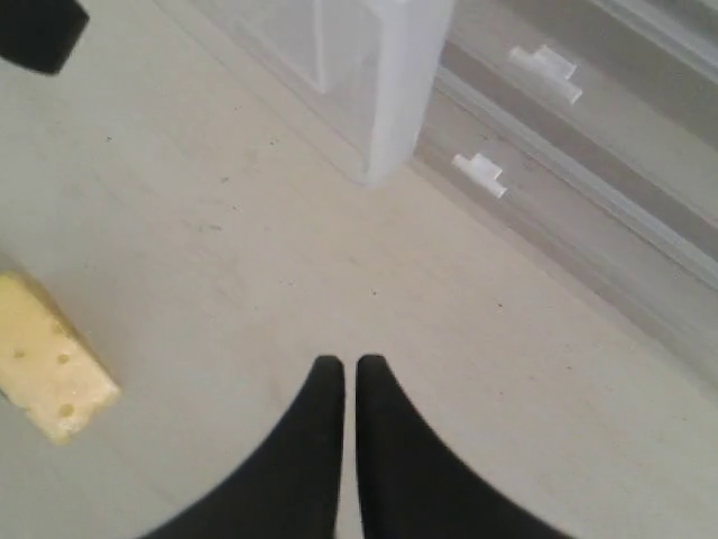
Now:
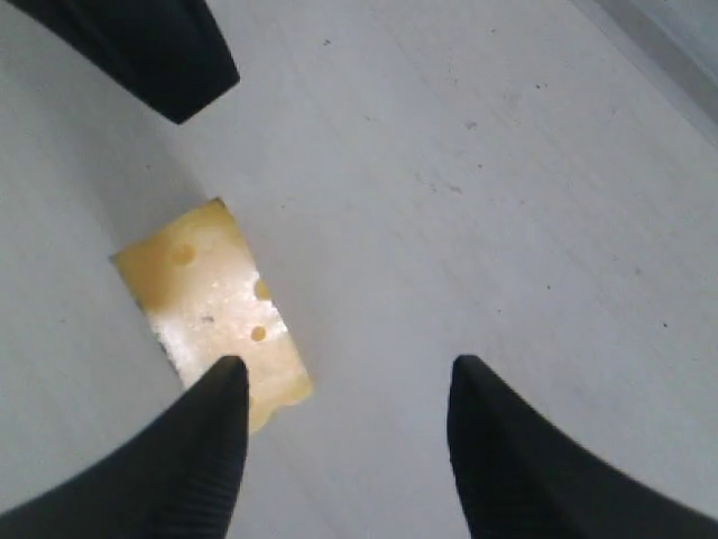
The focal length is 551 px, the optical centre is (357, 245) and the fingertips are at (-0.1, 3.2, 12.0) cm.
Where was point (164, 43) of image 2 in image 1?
out of view
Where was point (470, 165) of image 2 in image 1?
[227, 209]
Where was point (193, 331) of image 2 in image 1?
[10, 366]
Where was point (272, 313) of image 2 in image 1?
[70, 343]
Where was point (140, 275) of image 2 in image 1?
out of view
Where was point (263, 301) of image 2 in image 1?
[60, 336]
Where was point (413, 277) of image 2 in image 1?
[191, 297]
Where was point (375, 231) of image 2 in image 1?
[158, 270]
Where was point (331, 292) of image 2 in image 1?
[130, 321]
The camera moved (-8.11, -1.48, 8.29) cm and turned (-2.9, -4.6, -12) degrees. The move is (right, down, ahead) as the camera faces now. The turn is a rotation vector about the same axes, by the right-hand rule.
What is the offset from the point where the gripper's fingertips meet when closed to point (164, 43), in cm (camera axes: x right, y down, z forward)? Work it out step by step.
Match in image 1: out of view, so can't triangulate
Depth by eye ≈ 12.5 cm
Right of the camera = (x - centre x) · depth / focal length = (164 - 357) · 12.5 / 551 = -4.4 cm
Down from the camera = (y - centre y) · depth / focal length = (43 - 245) · 12.5 / 551 = -4.6 cm
From the fingertips = (right, down, depth) - fingertips = (-4.4, -4.6, 12.5) - (-0.1, 3.2, 12.0) = (-4.3, -7.8, 0.5) cm
Between the fingers? no
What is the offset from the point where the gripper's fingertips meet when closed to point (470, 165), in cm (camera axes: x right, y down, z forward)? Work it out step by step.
Match in image 1: (227, 209)
Lens distortion: small
Without the rotation = (227, 209) rotated by (2.9, 4.6, 12) degrees = (285, 160)
Shift in x = 285 - 470 = -185 px
Pixels from centre = 285 - 357 = -72 px
Depth = (focal length · move right - pixels from centre · move ahead) / shift = (551 · (-8.11) - (-72) · 8.29) / (-185) = (-4468.61 - (-596.88)) / (-185) = -3871.73 / (-185) = 20.9 cm
Right of the camera = (x - centre x) · depth / focal length = (470 - 357) · 20.9 / 551 = 4.3 cm
Down from the camera = (y - centre y) · depth / focal length = (165 - 245) · 20.9 / 551 = -3.0 cm
From the fingertips = (right, down, depth) - fingertips = (4.3, -3.0, 20.9) - (-0.1, 3.2, 12.0) = (4.4, -6.2, 8.9) cm
Between the fingers? no
